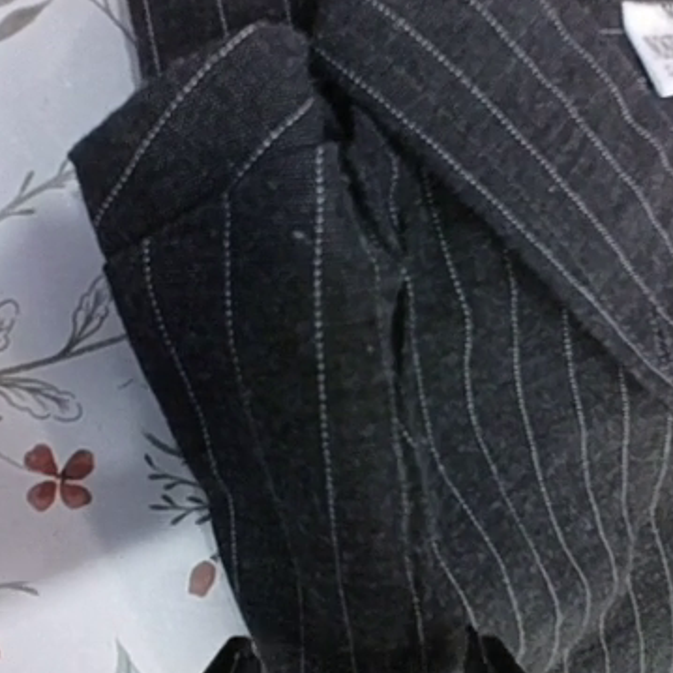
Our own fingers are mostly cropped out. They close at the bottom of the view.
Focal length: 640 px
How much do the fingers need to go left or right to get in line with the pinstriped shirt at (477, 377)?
About 20 millimetres right.
